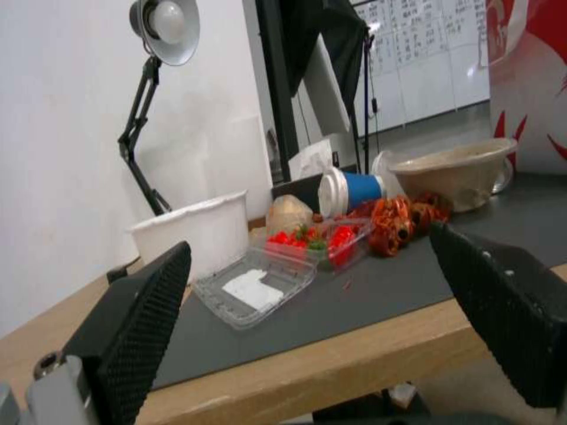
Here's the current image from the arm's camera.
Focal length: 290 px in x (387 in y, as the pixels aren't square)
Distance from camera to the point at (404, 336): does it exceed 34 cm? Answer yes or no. no
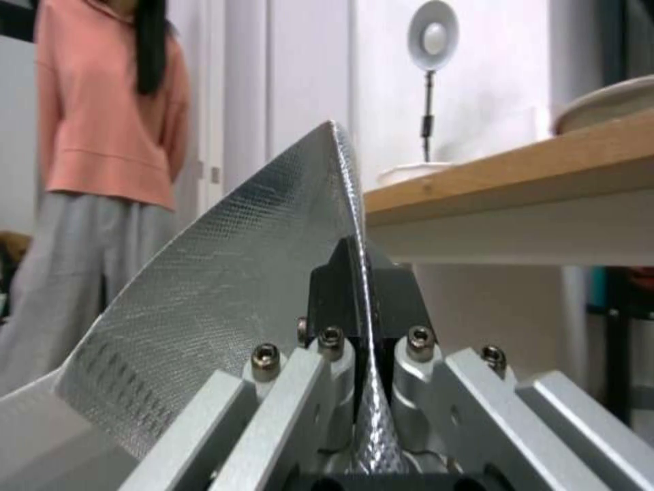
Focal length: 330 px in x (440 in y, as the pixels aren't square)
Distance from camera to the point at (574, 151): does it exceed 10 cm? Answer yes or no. yes
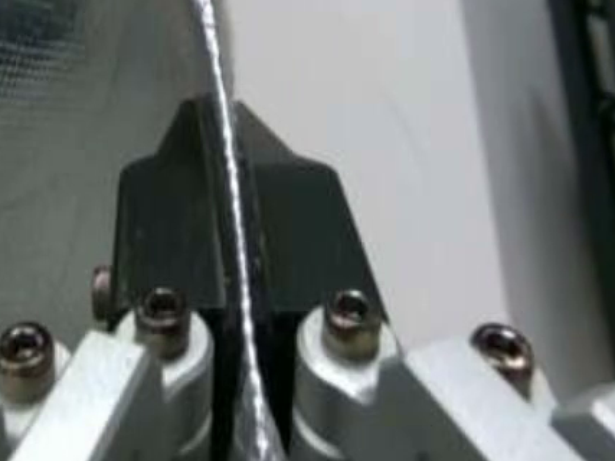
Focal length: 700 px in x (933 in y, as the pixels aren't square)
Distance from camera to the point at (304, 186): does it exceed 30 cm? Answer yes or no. no
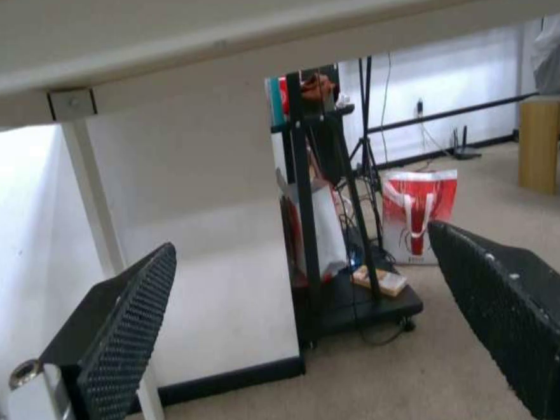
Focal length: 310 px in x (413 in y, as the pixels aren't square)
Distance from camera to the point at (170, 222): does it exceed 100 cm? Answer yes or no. no
